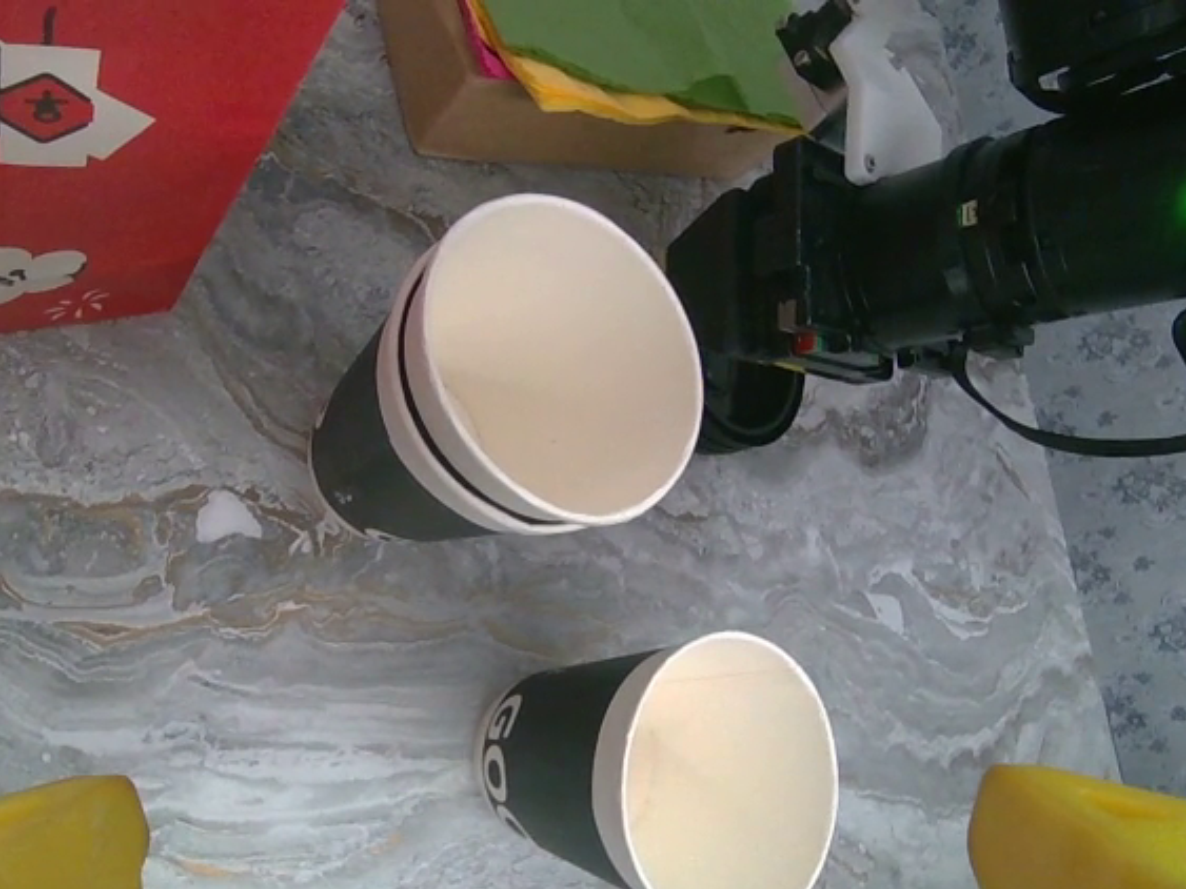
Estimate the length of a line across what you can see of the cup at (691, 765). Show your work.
Physical span: about 11.3 cm
Opposite edges: (533, 675), (829, 844)
Apparent span = sqrt((829 - 533)^2 + (844 - 675)^2) = 341 px
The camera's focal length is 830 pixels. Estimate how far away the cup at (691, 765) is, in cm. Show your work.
Distance from the camera = focal length * physical span / apparent span = 830 * 11.3 / 341 = 27.5 cm
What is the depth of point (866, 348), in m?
0.280
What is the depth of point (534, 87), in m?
0.296
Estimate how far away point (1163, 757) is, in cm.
63.1
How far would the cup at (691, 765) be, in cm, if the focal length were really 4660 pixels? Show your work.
Distance from the camera = focal length * physical span / apparent span = 4660 * 11.3 / 341 = 154.4 cm
